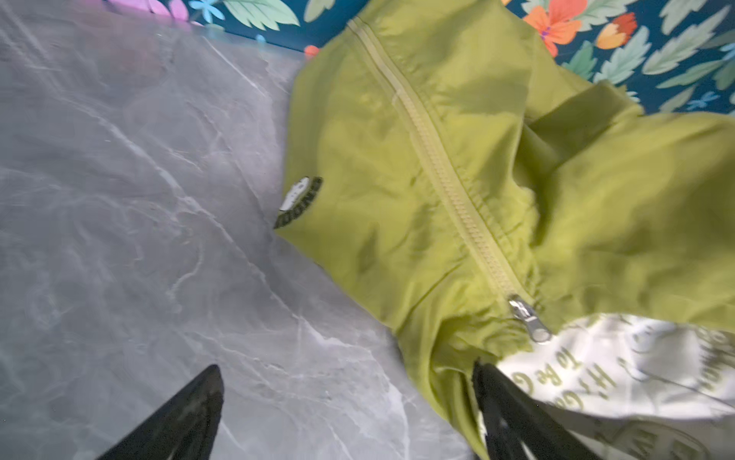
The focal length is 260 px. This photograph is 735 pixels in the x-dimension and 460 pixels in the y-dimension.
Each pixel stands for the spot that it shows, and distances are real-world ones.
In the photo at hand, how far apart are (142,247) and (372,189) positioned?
0.17 metres

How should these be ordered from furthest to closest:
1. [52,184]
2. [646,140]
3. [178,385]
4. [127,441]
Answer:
[52,184] → [178,385] → [646,140] → [127,441]

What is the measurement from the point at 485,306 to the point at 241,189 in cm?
20.5

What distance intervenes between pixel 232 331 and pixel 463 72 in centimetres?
24.6

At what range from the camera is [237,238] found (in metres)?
0.20

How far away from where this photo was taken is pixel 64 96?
213 mm

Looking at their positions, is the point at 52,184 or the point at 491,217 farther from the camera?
the point at 52,184

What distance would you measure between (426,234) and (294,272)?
10.5 centimetres

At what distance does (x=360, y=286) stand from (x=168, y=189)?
16.9cm

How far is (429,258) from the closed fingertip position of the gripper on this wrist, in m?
0.10

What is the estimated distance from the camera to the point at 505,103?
0.18 m

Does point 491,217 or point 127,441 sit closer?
point 127,441

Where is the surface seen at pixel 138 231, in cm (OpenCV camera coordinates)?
(-15.9, -0.1, 18.9)

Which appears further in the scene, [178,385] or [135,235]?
[135,235]

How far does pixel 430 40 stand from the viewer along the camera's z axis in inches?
8.16

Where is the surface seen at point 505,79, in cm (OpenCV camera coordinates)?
(12.3, -11.5, 20.6)

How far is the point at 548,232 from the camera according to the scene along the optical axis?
16.3cm

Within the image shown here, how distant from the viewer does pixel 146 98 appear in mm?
229

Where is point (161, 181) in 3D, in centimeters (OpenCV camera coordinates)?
(-15.4, -3.8, 20.6)

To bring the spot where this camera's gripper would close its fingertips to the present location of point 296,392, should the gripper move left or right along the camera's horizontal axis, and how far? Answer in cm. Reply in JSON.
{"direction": "left", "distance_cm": 3.8}

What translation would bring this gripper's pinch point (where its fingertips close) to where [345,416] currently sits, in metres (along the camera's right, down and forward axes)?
(-0.005, 0.069, 0.084)

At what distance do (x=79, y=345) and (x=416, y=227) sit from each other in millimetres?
225

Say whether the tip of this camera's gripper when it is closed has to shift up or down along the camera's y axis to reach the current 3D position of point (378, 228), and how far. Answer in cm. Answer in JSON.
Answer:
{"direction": "up", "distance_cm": 5.3}

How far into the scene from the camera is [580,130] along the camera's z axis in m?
0.15

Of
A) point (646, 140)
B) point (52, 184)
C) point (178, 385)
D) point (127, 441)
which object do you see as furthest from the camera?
point (52, 184)

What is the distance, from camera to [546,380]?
0.15 m

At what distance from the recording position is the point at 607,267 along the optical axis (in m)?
0.15
